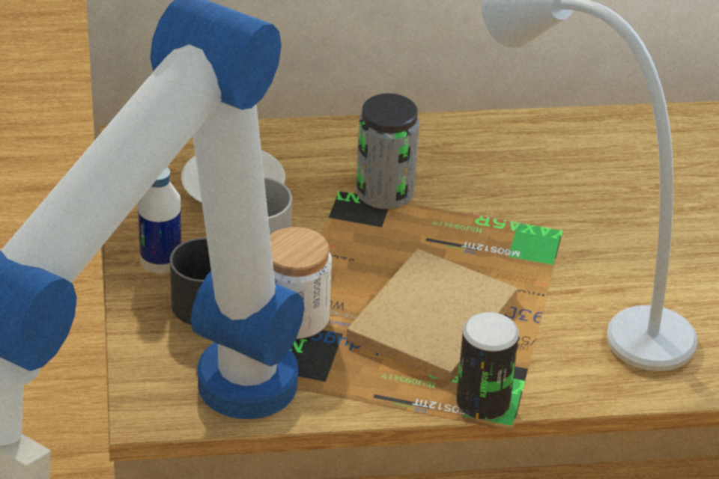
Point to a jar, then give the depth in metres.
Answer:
[387,151], 2.618 metres

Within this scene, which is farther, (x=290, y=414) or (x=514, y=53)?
(x=514, y=53)

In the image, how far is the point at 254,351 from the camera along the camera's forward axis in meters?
2.30

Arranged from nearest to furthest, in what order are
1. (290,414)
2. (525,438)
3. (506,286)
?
(290,414), (506,286), (525,438)

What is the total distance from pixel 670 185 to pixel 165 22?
67.8 cm

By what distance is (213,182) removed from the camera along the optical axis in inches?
83.87

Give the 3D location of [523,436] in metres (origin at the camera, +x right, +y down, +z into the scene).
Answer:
(0.199, 0.239, 2.404)

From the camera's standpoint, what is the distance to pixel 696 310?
8.382ft

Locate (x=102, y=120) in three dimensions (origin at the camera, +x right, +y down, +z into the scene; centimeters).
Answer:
(-38.0, -17.6, 294.6)

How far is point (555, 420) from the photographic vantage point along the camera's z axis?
239.3 centimetres

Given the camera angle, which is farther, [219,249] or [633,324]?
[633,324]

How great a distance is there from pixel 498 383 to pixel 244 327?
1.014ft

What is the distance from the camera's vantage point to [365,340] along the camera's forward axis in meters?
2.47

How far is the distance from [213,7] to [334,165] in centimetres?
76.3

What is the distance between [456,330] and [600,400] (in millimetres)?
200

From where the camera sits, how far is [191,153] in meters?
2.77

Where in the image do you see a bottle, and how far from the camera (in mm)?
[159, 224], 2518 mm

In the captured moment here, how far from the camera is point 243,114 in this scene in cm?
206.6

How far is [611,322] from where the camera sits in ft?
8.22
